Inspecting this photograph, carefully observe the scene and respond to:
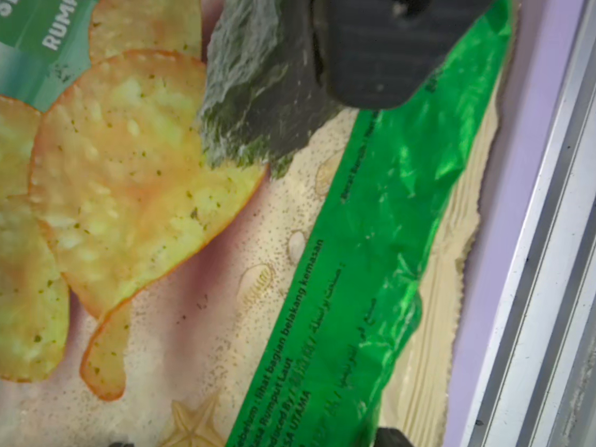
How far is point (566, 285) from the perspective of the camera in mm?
241

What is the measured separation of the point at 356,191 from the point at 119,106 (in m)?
0.072

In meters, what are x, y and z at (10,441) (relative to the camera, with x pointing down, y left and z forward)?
(0.053, 0.074, 0.078)

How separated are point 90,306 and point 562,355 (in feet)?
0.875

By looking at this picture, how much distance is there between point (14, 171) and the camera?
0.288 feet

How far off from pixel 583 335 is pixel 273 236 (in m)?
0.228

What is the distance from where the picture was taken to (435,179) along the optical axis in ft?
0.370

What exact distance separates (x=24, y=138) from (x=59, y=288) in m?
0.041

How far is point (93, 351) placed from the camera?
0.090 meters

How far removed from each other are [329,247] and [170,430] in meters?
0.068

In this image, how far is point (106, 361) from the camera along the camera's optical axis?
9.0 cm

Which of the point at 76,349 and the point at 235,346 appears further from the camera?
the point at 235,346

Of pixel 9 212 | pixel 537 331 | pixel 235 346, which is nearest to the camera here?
pixel 9 212

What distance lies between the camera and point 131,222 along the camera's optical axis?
9.5 centimetres

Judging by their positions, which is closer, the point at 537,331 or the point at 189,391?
the point at 189,391

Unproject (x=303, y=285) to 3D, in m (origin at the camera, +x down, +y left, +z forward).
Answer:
(0.018, -0.001, 0.114)

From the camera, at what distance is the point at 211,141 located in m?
0.091

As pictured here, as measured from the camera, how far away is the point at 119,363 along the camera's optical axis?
0.092 m

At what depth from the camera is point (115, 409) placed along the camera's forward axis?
8.9 centimetres

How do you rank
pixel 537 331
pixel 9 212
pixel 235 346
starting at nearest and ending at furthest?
pixel 9 212 → pixel 235 346 → pixel 537 331

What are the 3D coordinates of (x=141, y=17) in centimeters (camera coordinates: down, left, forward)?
(-5.7, 4.6, 10.4)

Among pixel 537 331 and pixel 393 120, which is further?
pixel 537 331

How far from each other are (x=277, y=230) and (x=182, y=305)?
0.120 ft
